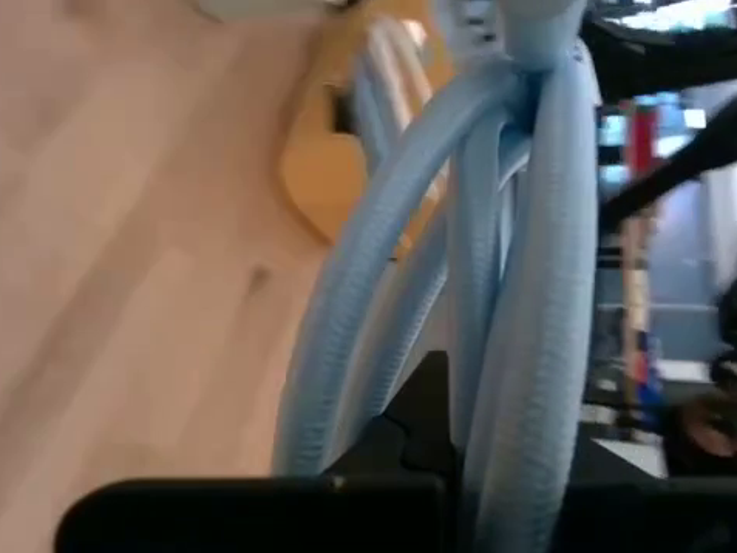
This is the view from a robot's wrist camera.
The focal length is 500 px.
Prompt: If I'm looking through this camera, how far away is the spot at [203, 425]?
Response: 11.9 in

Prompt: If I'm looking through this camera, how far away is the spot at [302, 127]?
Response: 14.0 in

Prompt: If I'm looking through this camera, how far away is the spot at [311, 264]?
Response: 15.9 in

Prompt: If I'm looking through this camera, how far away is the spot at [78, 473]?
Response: 9.3 in

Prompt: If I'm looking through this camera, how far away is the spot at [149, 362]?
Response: 10.7 in

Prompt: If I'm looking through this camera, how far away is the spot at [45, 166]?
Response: 9.0 in

